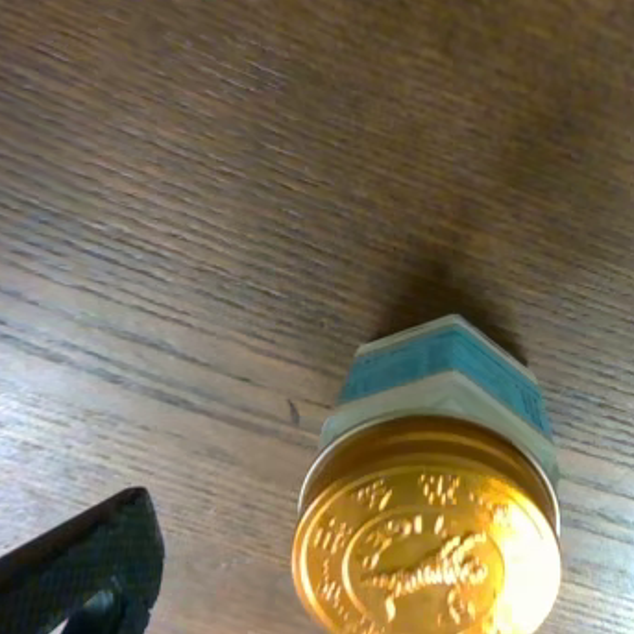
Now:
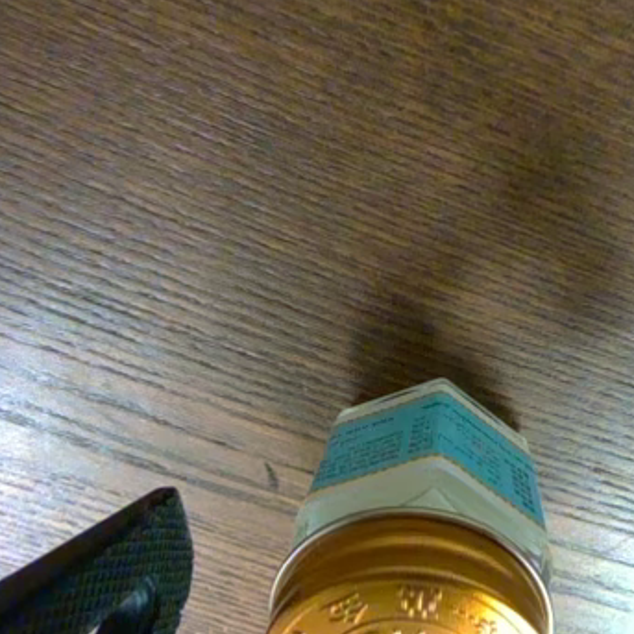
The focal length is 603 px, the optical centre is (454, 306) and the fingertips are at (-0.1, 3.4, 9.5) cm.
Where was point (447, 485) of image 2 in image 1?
[462, 396]
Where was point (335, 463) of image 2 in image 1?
[356, 384]
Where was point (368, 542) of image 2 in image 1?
[391, 439]
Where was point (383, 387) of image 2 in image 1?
[399, 324]
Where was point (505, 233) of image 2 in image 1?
[514, 175]
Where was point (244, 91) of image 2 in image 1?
[271, 39]
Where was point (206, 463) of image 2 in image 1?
[231, 399]
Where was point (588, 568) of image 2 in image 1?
[593, 501]
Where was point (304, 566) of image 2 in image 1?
[331, 464]
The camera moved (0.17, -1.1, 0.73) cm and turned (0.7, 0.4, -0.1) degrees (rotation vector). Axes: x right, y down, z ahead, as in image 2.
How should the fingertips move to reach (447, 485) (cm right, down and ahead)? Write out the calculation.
In image 1: (462, 396)
Lens distortion: small
Without the rotation = (462, 396) rotated by (-0.7, -0.4, 0.1) degrees = (458, 404)
Shift in y = 404 - 485 = -81 px
Pixels from centre = 404 - 306 = 98 px
Depth = (focal length * move down - pixels from centre * move ahead) / shift = (603 * (-1.1) - 98 * 0.73) / (-81) = (-663.3 - 71.54) / (-81) = -734.84 / (-81) = 9.1 cm
Right of the camera = (x - centre x) * depth / focal length = (447 - 454) * 9.1 / 603 = -0.1 cm
Down from the camera = (y - centre y) * depth / focal length = (485 - 306) * 9.1 / 603 = 2.7 cm
Offset = (right, down, depth) - fingertips = (-0.1, 2.7, 9.1) - (-0.1, 3.4, 9.5) = (0.0, -0.7, -0.4) cm
Between the fingers? yes
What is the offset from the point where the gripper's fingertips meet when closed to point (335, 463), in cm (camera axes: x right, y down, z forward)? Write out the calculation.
In image 1: (356, 384)
Lens distortion: small
Without the rotation = (356, 384) rotated by (-0.7, -0.4, 0.1) degrees = (351, 391)
Shift in y = 391 - 463 = -72 px
Pixels from centre = 391 - 306 = 85 px
Depth = (focal length * move down - pixels from centre * move ahead) / shift = (603 * (-1.1) - 85 * 0.73) / (-72) = (-663.3 - 62.05) / (-72) = -725.35 / (-72) = 10.1 cm
Right of the camera = (x - centre x) * depth / focal length = (335 - 454) * 10.1 / 603 = -2.0 cm
Down from the camera = (y - centre y) * depth / focal length = (463 - 306) * 10.1 / 603 = 2.6 cm
Offset = (right, down, depth) - fingertips = (-2.0, 2.6, 10.1) - (-0.1, 3.4, 9.5) = (-1.9, -0.8, 0.6) cm
Between the fingers? maybe
